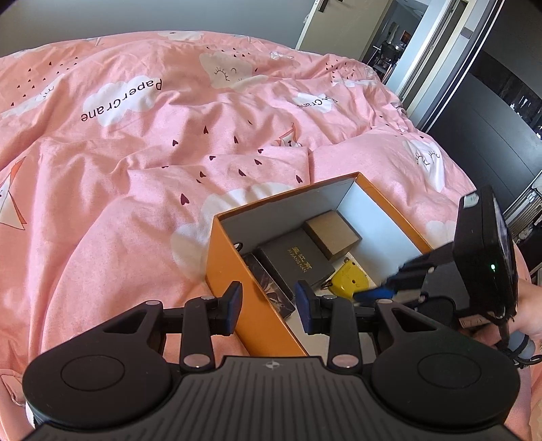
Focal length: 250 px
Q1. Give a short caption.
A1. An open box of small items on pink bedding.

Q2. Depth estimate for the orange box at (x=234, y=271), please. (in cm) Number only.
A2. 20.2

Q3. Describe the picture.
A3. An open box holding several small items sits on rumpled pink patterned bedding, with black gripper parts in the foreground and a black device at the right.

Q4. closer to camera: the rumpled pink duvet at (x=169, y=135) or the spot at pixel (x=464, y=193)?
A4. rumpled pink duvet at (x=169, y=135)

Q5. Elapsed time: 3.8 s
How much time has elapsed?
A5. 3.8 seconds have elapsed.

